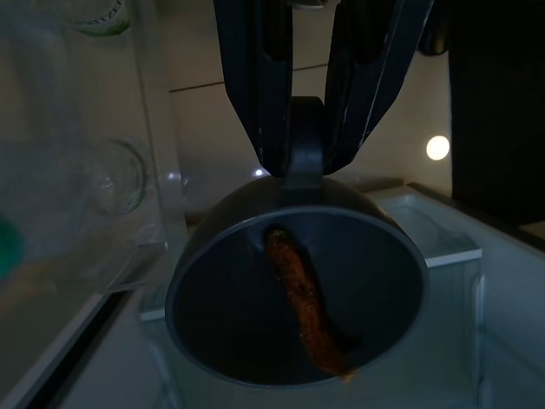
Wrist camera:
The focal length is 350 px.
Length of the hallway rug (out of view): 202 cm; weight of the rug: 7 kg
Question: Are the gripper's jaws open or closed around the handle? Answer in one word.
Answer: Closed

Question: Between the dark grey cup at (229, 294) and the point at (174, 336), which is nearer the lens? Format: JSON
Answer: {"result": "point at (174, 336)"}

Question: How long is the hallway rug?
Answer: 202 cm

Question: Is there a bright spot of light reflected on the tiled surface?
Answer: Yes, there is.

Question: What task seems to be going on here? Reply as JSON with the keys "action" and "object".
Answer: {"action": "holding by the handle", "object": "dark cup with an orange-brown item in it"}

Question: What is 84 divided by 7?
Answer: 12

